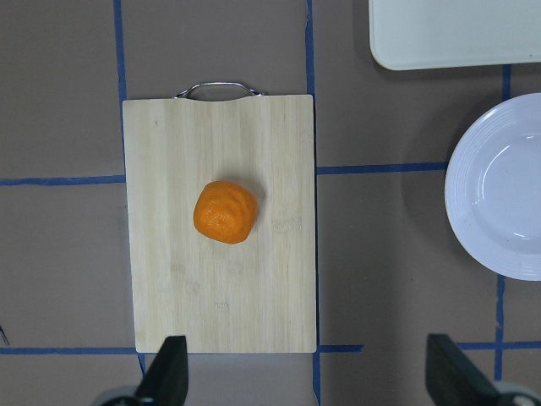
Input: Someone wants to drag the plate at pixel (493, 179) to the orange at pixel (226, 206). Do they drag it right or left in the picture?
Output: Left
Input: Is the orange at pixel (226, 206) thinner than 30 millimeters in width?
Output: No
